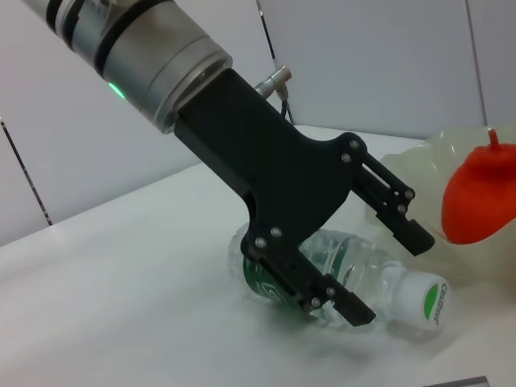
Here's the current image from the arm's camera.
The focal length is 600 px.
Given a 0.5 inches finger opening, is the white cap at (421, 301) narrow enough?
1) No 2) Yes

1) No

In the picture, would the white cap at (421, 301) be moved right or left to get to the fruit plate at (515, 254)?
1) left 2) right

2) right

